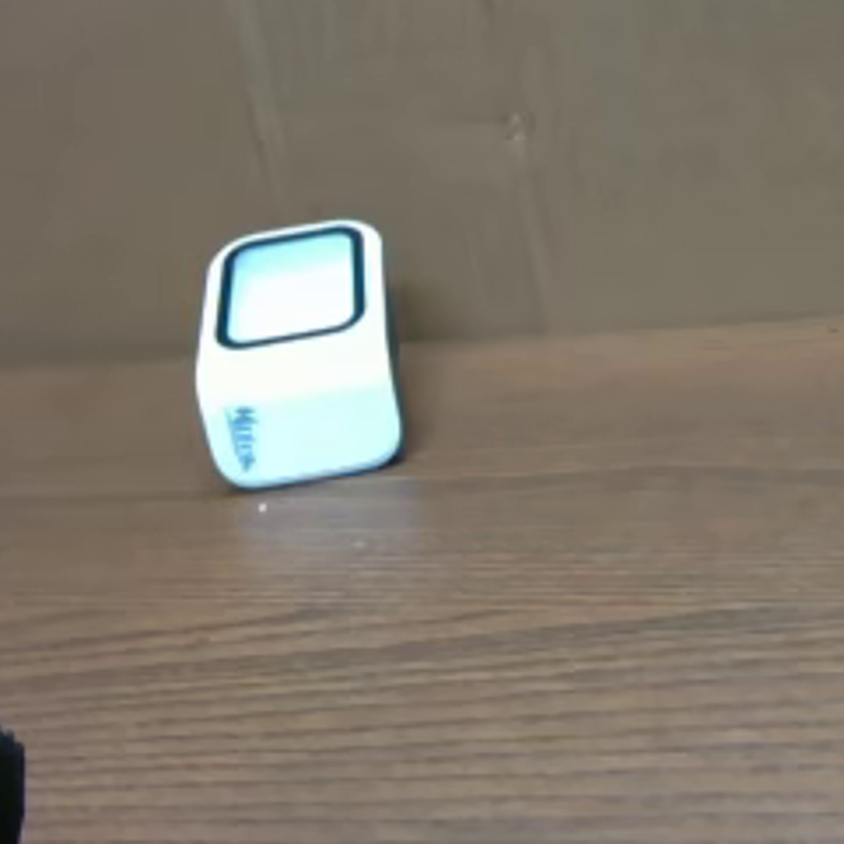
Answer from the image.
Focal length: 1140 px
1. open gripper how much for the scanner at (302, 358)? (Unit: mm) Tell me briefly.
To fit around the scanner at (302, 358), the fingers should spread 95 mm.
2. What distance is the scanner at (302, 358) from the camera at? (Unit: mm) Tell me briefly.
The scanner at (302, 358) has a depth from the camera of 539 mm.
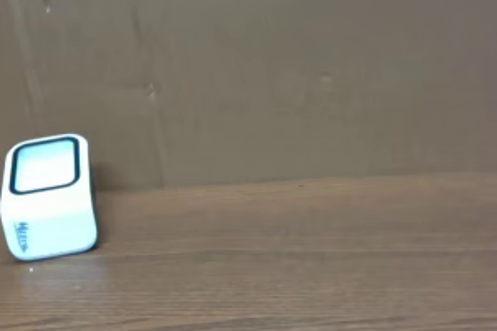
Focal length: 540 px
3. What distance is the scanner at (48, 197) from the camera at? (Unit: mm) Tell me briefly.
The scanner at (48, 197) has a depth from the camera of 506 mm.
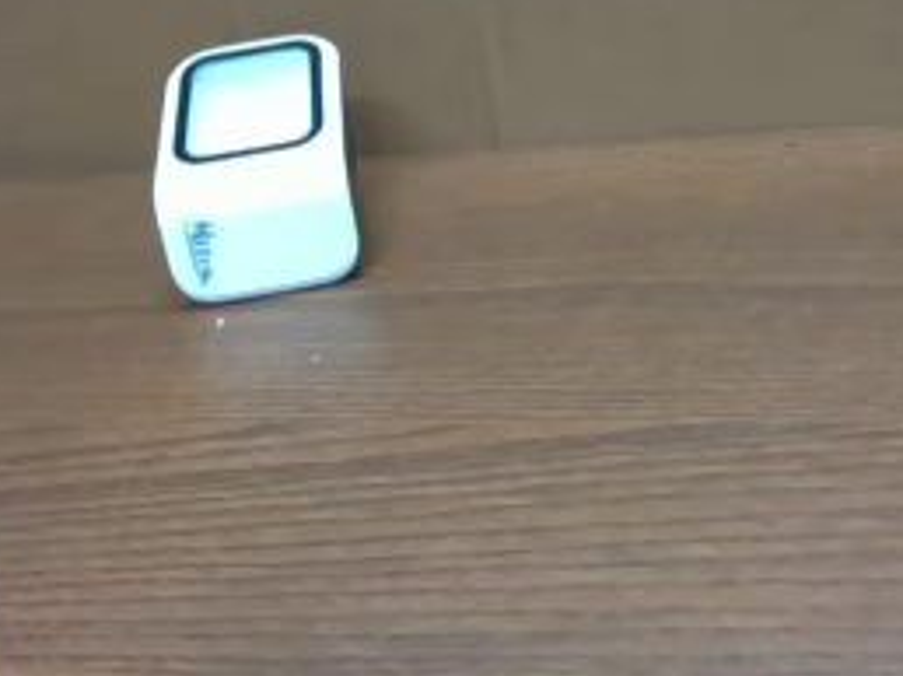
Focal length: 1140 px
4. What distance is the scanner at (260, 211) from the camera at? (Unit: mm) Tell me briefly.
The scanner at (260, 211) has a depth from the camera of 534 mm.
